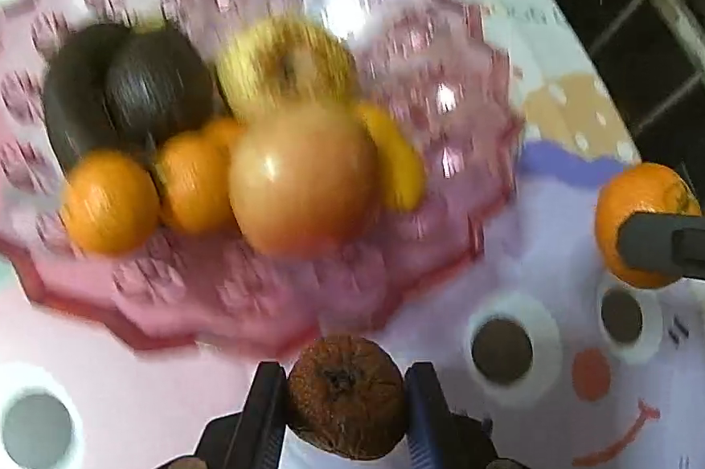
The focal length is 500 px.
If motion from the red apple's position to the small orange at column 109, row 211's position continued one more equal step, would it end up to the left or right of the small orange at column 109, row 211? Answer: left
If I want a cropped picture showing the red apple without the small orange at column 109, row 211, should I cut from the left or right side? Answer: left
